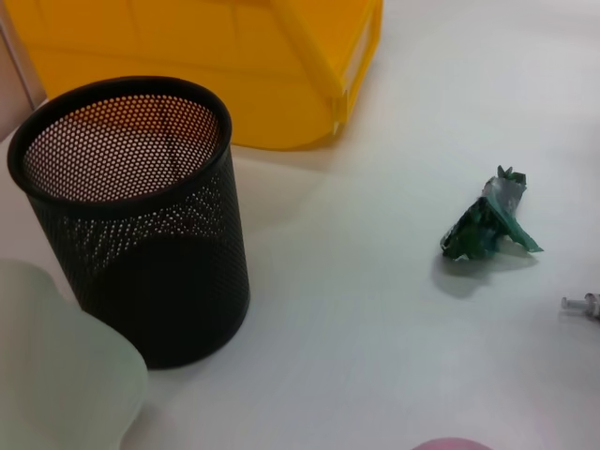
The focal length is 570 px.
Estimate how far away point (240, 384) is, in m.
0.256
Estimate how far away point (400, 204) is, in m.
0.335
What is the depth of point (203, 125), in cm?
24.3
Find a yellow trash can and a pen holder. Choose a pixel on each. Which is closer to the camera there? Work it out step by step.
Yellow trash can: at (234, 67), depth ≈ 32.6 cm
Pen holder: at (142, 216), depth ≈ 19.5 cm
Depths: 19.5 < 32.6
Closer to the camera: pen holder
